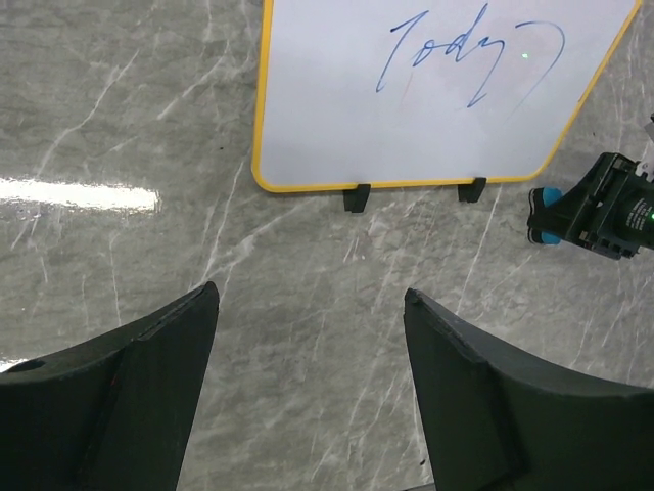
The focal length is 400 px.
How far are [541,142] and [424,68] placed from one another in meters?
0.19

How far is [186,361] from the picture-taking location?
11.8 centimetres

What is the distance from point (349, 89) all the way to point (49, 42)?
0.772 ft

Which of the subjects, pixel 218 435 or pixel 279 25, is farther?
pixel 218 435

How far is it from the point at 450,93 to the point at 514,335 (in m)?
0.32

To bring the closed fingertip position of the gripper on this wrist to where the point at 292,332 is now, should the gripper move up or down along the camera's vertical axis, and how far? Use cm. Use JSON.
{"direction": "down", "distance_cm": 6.4}

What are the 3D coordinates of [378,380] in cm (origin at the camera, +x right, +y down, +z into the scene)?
(5.6, 14.0, 42.3)

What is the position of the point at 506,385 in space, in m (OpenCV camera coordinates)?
(0.030, 0.023, 0.066)

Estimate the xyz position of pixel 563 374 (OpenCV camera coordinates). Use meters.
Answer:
(0.044, 0.023, 0.073)

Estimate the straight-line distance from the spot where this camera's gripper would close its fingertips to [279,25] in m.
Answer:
0.21

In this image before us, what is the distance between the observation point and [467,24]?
31.7cm

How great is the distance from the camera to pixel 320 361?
15.63 inches

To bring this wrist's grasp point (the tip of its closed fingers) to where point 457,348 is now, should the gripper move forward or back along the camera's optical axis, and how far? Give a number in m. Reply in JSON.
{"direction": "back", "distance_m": 0.059}

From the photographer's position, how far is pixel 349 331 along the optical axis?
41.0 cm

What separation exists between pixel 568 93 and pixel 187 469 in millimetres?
513

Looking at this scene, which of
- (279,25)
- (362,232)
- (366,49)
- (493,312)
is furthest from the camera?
(493,312)

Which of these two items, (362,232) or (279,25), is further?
(362,232)

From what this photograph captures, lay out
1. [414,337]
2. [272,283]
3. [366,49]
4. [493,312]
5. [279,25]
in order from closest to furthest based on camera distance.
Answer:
[414,337] < [279,25] < [366,49] < [272,283] < [493,312]

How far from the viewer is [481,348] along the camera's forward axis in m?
0.09

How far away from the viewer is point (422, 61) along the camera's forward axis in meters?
0.32

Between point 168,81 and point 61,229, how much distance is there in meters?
0.15

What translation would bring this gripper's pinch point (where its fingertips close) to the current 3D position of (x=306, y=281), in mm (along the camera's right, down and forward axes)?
(-13, 15, 241)

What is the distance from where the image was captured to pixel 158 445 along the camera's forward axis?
100mm

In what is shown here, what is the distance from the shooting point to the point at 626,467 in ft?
0.14

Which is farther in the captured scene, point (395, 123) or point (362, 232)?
point (362, 232)

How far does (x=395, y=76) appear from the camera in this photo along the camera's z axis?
0.32m

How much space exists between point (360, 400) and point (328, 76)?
1.023ft
